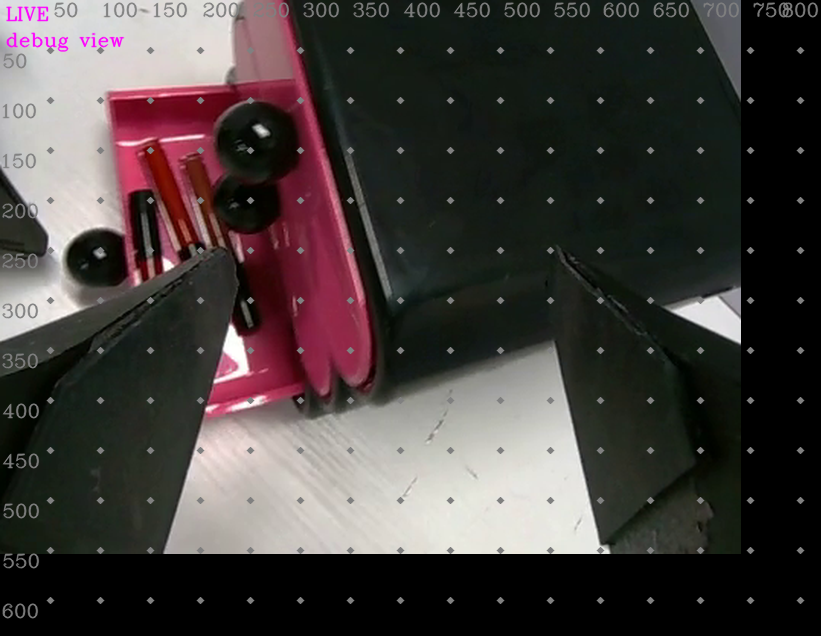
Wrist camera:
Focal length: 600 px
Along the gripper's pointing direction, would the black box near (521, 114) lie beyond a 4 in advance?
Nope
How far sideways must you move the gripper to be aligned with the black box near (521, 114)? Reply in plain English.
About 1.8 in right, I think.
